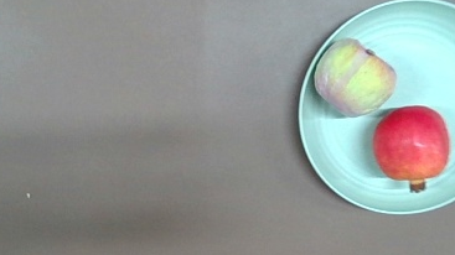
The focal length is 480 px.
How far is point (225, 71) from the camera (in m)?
0.520
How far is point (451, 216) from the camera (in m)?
0.542
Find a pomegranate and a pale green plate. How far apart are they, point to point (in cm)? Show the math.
Pomegranate: at (412, 136), depth ≈ 46.2 cm
Pale green plate: at (450, 60), depth ≈ 49.9 cm
Difference in the image plane ≈ 10.1 cm
Depth difference = 49.9 - 46.2 = 3.7 cm
Distance = √(difference in the image plane² + depth difference²) = √(10.1² + 3.7²) = 10.8 cm
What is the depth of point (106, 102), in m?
0.535
